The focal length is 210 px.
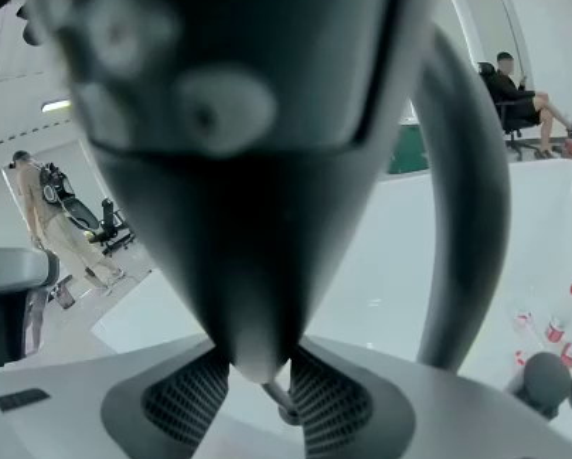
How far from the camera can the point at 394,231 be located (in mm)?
768

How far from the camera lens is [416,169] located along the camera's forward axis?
2.390 m

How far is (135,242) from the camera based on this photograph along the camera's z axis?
11.412 feet

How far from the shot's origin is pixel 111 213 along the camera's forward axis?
3.355 meters

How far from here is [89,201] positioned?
3361 mm

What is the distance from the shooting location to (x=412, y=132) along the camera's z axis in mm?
2146

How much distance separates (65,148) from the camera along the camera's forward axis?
2.891 meters

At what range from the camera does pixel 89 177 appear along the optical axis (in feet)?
10.967

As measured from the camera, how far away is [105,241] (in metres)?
3.324
